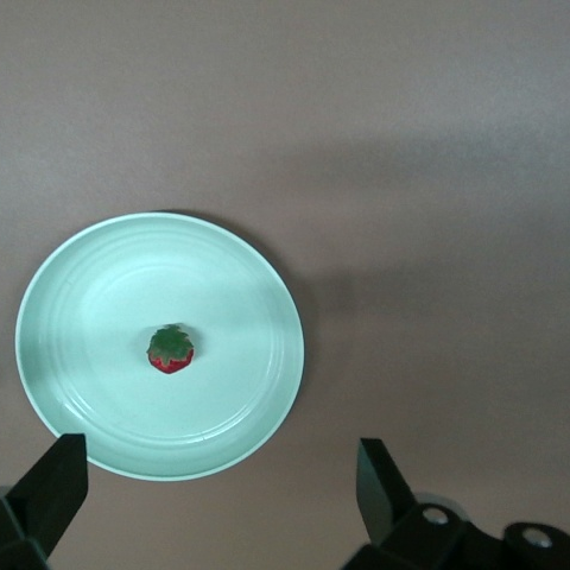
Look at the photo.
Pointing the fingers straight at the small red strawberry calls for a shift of 45 mm left and 8 mm up.
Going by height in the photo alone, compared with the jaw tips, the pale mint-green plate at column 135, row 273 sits higher.
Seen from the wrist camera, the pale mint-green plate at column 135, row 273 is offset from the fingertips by 72 mm left.
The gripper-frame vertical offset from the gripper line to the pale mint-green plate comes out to 59 mm up.
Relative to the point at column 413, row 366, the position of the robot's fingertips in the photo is lower.
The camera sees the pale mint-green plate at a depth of 326 mm.
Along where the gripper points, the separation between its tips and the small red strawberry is 150 mm.
